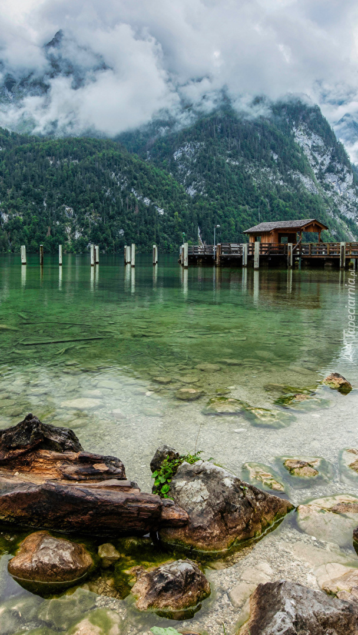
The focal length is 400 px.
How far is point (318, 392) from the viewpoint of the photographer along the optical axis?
695 centimetres

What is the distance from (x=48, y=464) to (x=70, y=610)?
4.50 feet

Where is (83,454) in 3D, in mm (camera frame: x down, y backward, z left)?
(1300, -3764, 903)

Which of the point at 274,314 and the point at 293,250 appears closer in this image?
the point at 274,314

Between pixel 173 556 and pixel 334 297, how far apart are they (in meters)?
21.3

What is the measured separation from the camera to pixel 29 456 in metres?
3.85

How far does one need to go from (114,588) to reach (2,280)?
35942 millimetres

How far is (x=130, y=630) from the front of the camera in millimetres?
2494

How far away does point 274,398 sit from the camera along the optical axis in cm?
664

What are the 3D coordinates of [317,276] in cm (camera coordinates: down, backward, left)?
(-416, -3969, -1383)

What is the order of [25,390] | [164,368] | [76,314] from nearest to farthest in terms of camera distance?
1. [25,390]
2. [164,368]
3. [76,314]

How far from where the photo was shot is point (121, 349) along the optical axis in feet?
33.2

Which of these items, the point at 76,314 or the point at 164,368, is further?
the point at 76,314

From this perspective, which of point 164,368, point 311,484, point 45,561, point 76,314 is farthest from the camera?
point 76,314

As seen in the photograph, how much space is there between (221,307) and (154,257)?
41584mm

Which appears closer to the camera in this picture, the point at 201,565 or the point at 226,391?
the point at 201,565

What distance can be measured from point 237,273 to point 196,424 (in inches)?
1601

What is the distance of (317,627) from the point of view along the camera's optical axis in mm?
2188

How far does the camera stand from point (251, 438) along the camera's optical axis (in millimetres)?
5152

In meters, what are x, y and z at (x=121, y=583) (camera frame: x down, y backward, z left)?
(1.91, -2.85, 0.42)

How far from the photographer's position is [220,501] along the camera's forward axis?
3436 millimetres

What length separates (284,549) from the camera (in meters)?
3.20

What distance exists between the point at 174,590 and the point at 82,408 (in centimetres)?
381
